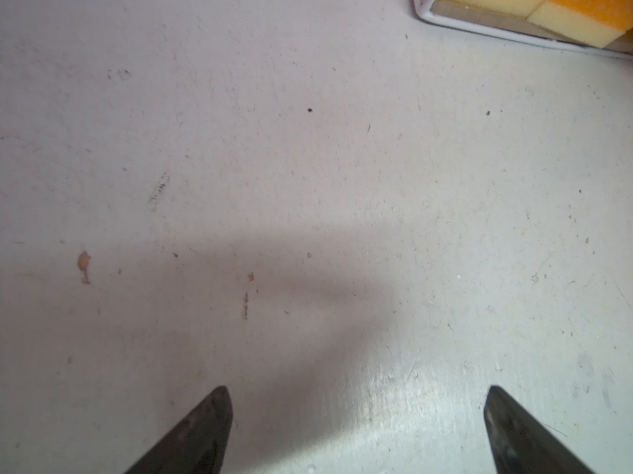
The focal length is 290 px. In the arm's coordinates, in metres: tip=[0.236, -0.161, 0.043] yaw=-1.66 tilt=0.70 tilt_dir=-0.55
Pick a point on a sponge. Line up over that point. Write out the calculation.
Sponge: at (591, 16)
Spot straight below the gripper: (326, 377)
Error right in the image ≈ 0.149 m
Error up in the image ≈ 0.184 m
Image right, in the arm's axes = (cos(yaw), sin(yaw)) = (cos(-1.66), sin(-1.66)) = (-0.089, -0.996)
Image up, in the arm's axes = (-sin(yaw), cos(yaw)) = (0.996, -0.089)
Move = error right * image right + error up * image up = 0.149 * (-0.089, -0.996) + 0.184 * (0.996, -0.089) = (0.170, -0.165) m
Goal = tip + move = (0.236, -0.161) + (0.170, -0.165) = (0.406, -0.326) m
Length of the move = sqrt(0.170^2 + (-0.165)^2) = 0.237 m
Lined up before moving (within 0.02 m)? 0.237 >= 0.02, so no
